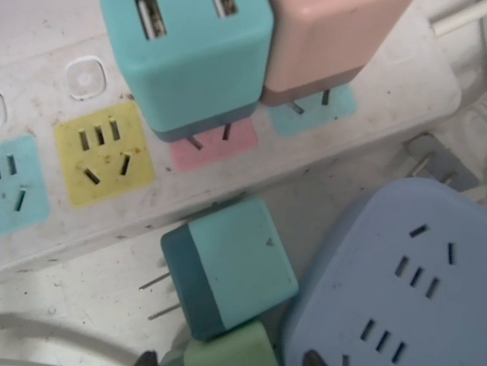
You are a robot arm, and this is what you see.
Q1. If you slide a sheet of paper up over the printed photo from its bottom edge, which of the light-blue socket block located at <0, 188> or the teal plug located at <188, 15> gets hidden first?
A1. the light-blue socket block

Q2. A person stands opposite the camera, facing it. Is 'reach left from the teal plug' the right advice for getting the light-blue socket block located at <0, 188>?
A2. no

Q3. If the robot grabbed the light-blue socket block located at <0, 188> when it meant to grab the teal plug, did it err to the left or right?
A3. left

